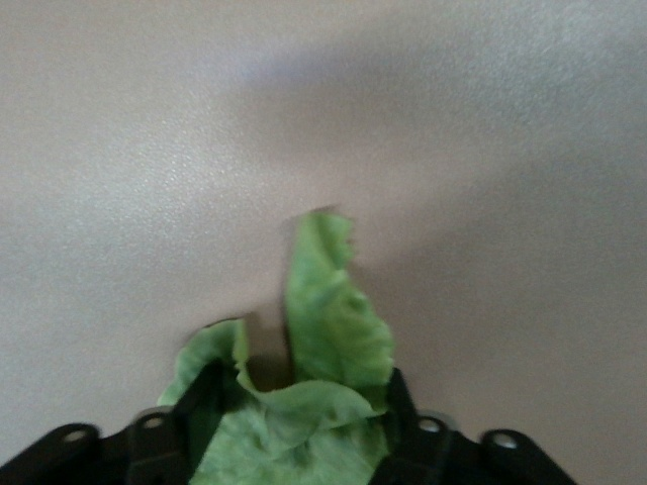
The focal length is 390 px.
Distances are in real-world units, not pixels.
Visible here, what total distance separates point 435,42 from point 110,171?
11.3 centimetres

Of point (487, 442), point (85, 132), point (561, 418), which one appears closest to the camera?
point (487, 442)

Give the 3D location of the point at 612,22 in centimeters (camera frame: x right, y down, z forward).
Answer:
(8.7, -6.9, 11.9)

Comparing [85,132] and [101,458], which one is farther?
[85,132]

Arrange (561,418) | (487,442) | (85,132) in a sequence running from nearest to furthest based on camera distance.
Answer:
(487,442) → (85,132) → (561,418)

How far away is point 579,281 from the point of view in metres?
0.140

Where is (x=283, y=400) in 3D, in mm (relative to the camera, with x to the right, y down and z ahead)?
(-14, 51, 129)

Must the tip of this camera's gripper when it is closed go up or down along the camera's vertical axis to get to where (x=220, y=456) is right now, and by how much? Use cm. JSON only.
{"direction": "down", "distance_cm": 1.8}

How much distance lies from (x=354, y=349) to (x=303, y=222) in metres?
0.046

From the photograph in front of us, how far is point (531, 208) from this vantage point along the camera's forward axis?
13.4 cm

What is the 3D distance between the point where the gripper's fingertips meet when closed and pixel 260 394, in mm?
39

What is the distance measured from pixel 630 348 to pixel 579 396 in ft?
0.086

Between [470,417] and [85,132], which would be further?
[470,417]

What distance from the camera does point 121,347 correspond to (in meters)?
0.147

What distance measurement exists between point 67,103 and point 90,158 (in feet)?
0.059

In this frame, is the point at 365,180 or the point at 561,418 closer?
the point at 365,180

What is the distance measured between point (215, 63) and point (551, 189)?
0.386 ft

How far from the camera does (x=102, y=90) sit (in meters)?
0.124

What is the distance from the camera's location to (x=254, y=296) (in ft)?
0.466

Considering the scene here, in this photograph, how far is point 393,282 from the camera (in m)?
0.140

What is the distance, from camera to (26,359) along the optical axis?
149 millimetres

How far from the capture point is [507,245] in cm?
13.7

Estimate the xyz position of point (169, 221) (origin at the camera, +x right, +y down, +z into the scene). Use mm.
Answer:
(-54, -9, 135)

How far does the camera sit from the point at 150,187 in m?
0.132

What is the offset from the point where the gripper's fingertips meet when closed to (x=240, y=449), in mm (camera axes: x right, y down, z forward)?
(-23, 15, -17)

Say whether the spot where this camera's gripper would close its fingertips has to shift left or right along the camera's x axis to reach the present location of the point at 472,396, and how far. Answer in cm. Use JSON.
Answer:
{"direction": "right", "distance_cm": 6.7}

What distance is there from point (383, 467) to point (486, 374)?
79mm
